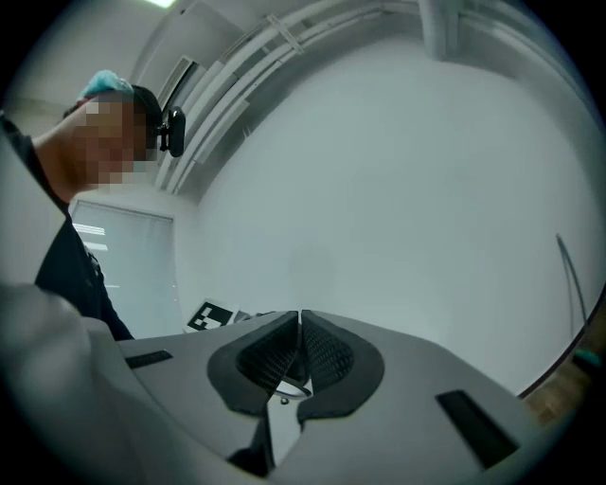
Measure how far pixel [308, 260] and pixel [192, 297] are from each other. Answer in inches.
49.3 inches
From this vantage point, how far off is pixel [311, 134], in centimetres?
80.2 centimetres
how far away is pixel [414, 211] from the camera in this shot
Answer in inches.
19.3 inches
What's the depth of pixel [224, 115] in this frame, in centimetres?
99.1 centimetres
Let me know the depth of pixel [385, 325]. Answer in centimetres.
49.3 centimetres
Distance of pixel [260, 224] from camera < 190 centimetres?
yes
